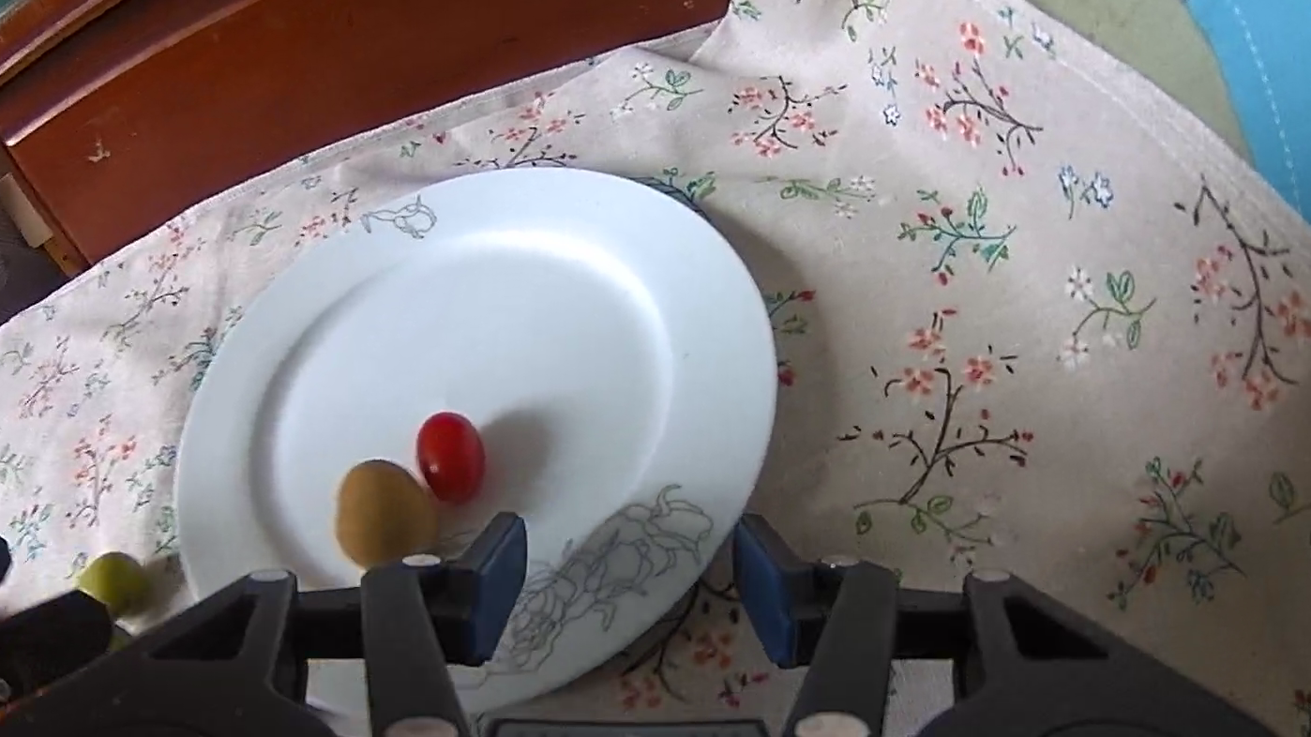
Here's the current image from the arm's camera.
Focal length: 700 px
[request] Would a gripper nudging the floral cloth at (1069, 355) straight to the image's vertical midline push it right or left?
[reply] left
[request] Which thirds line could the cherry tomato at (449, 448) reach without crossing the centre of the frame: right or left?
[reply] left
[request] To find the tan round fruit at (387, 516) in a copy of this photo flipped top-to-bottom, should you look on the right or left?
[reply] left
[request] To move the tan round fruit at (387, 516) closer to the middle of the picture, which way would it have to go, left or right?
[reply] right
